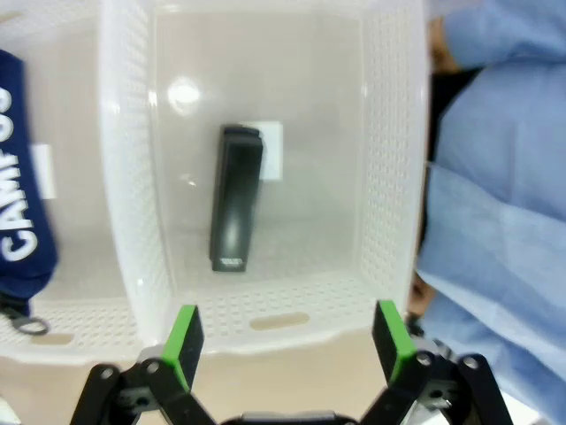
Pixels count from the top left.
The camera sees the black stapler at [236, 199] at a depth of 22.7 cm.
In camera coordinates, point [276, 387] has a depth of 36.0 cm.
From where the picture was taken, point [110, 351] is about 22.1 cm away.
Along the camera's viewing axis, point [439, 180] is 35.7 cm out.
